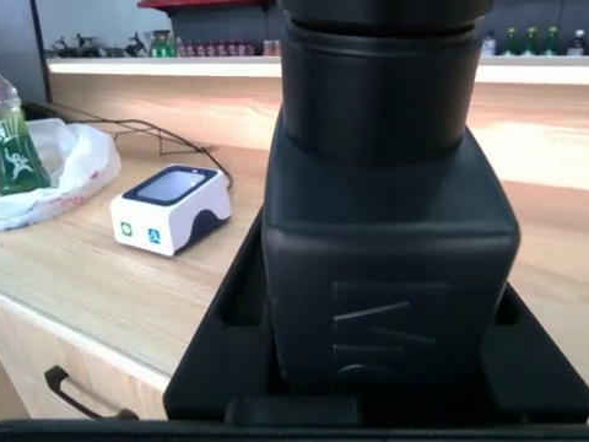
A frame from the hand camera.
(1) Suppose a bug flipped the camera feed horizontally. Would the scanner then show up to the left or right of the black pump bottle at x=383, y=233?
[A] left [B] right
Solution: [B] right
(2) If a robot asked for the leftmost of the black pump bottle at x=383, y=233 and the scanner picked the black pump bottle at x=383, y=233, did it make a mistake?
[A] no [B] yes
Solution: [B] yes
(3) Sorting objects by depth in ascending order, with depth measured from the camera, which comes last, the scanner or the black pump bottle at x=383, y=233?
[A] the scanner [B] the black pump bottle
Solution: [A] the scanner
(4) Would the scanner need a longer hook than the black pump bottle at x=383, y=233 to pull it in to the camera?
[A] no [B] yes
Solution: [B] yes
